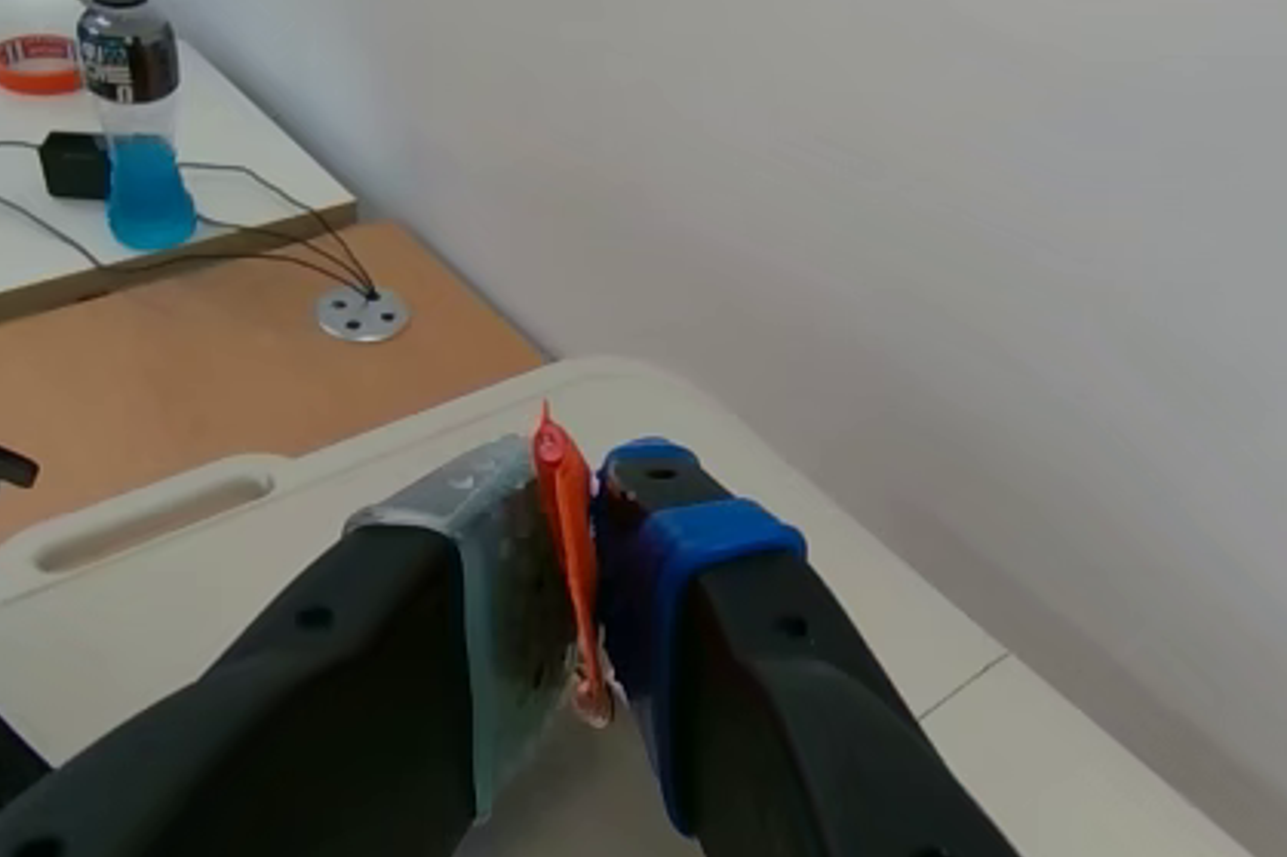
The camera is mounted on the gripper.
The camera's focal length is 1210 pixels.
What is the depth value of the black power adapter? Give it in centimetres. 99.1
